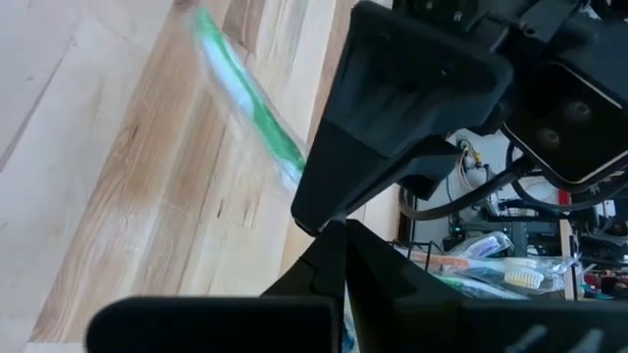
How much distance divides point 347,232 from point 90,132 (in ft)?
0.659

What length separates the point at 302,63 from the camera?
367 millimetres

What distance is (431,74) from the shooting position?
0.108 meters

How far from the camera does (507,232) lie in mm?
2738

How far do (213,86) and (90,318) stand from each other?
0.194 metres

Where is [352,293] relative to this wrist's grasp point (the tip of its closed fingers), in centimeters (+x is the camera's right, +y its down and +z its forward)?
(0.0, 1.4, -1.9)

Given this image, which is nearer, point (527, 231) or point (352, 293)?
point (352, 293)

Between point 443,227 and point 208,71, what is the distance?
2.827 metres

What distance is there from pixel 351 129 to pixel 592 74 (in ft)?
0.296

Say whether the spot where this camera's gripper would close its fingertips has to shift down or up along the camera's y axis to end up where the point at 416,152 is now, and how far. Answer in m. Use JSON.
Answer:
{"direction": "up", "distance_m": 0.029}

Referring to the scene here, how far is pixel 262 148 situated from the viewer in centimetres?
31.4

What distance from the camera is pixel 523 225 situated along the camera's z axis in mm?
2712

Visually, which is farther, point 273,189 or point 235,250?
point 273,189

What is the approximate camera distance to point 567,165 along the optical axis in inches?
5.27

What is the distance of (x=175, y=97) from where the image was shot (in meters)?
0.253

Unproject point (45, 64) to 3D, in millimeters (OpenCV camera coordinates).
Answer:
(-165, -69, 194)

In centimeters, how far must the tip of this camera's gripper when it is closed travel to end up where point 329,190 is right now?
1.5

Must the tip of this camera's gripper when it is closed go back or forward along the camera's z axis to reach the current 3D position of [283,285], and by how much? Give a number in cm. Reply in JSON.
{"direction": "back", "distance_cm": 4.7}

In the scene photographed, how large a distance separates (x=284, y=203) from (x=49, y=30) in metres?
0.222

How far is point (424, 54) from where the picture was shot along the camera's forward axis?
0.106 meters

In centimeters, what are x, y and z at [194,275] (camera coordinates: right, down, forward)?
(-9.5, 7.8, 25.3)

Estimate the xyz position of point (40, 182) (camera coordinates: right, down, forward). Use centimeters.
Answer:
(-16.3, 0.3, 18.8)

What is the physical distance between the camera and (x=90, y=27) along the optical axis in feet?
0.700

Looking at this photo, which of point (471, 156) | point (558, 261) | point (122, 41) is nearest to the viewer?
point (122, 41)

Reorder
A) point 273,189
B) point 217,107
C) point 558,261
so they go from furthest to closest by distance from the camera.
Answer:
point 558,261 > point 273,189 > point 217,107

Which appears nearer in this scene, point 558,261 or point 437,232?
point 558,261

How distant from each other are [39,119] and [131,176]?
61 millimetres
